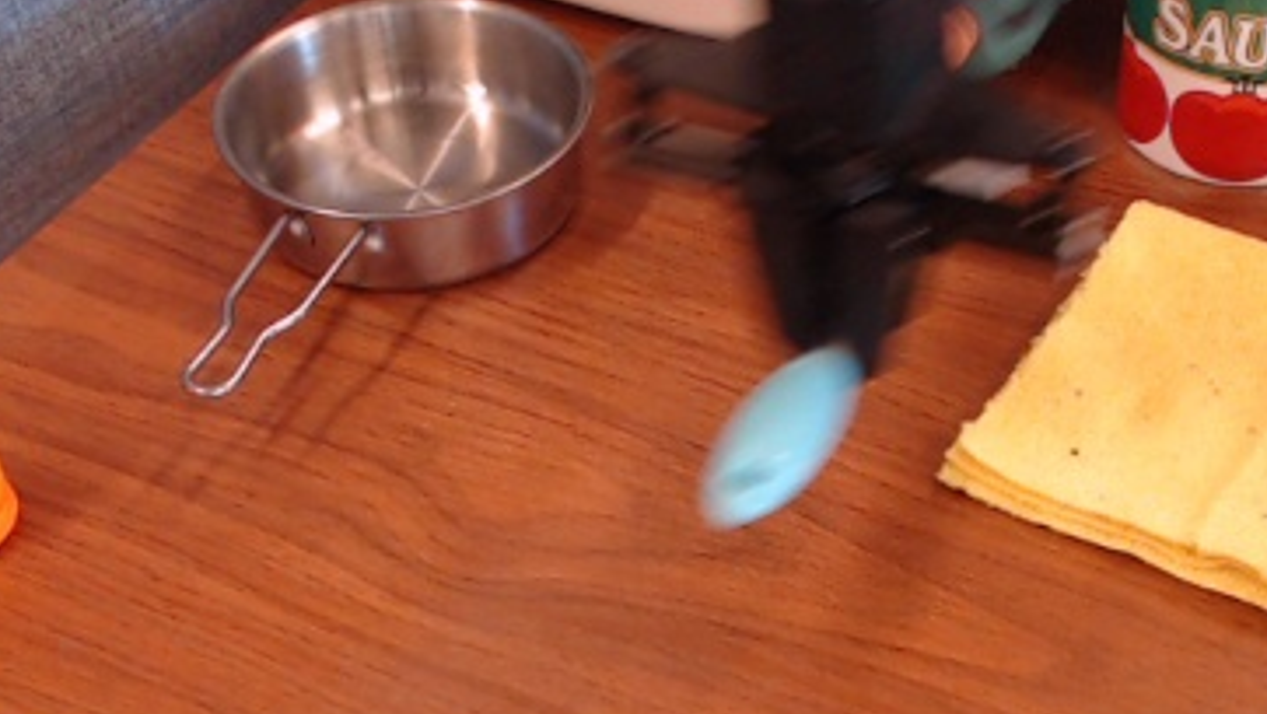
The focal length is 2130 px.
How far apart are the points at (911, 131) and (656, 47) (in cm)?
5.9
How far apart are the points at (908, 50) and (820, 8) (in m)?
0.019
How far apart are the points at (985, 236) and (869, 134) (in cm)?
3.4
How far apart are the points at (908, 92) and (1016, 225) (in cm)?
3.6
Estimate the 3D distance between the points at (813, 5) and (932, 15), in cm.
2.7
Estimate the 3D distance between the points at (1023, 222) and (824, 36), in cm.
5.6
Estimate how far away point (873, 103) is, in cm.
40.9
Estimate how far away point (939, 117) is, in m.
0.418
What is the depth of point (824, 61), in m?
0.406
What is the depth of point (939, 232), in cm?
43.4
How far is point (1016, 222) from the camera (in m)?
0.425
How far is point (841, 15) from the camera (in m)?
0.397
